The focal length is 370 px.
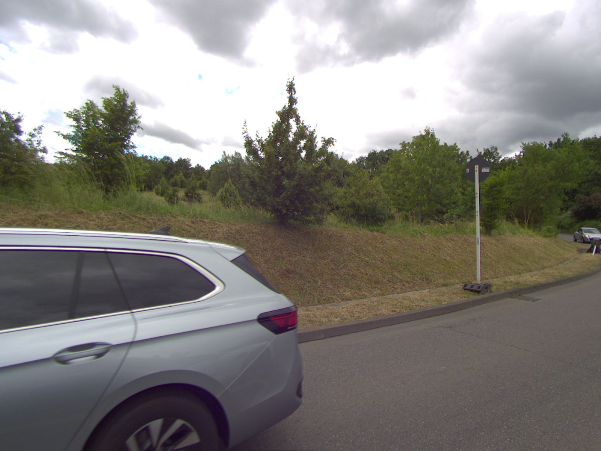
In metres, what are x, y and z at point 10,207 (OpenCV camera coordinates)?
(-5.25, -0.32, 6.54)

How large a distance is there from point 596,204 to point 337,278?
6310cm

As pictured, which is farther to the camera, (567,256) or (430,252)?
(567,256)

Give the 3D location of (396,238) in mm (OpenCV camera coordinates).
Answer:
(2959, 395, 11589)

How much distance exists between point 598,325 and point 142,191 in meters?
9.01

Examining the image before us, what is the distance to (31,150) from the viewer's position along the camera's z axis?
23.0 feet

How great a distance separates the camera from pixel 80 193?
7.70 meters

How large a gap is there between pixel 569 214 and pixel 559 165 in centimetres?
3466

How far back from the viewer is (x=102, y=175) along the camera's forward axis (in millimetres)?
9867

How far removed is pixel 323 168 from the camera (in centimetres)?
866

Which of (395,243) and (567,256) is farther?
(567,256)

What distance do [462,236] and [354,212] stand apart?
4685 millimetres

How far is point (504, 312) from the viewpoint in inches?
284

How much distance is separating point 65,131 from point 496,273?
44.5 feet

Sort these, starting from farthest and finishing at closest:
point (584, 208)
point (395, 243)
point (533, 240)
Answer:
1. point (584, 208)
2. point (533, 240)
3. point (395, 243)

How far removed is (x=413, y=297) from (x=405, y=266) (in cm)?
247

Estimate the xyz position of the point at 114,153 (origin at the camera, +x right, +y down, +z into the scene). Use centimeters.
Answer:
(-500, -185, 979)

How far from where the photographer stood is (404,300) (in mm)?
7287

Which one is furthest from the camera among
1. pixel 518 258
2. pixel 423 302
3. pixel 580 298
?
pixel 518 258

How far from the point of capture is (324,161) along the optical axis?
937 cm

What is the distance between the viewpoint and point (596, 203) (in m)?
51.3

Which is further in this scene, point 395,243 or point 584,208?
point 584,208

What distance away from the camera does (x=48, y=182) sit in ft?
23.9
